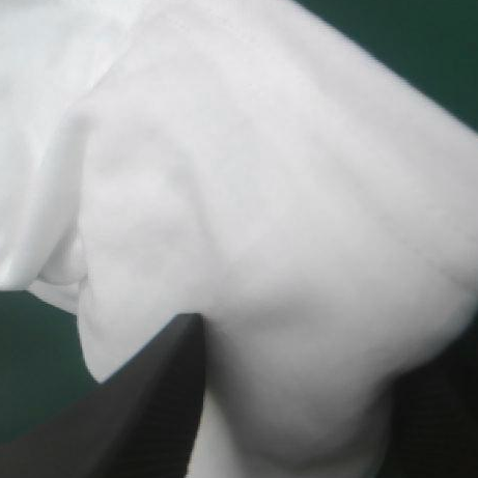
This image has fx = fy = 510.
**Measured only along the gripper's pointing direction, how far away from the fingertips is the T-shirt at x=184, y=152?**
The T-shirt at x=184, y=152 is 2.2 cm ahead.

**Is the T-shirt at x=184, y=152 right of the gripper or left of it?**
That's left.

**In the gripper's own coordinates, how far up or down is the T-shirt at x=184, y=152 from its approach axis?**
Move 4.3 cm up.

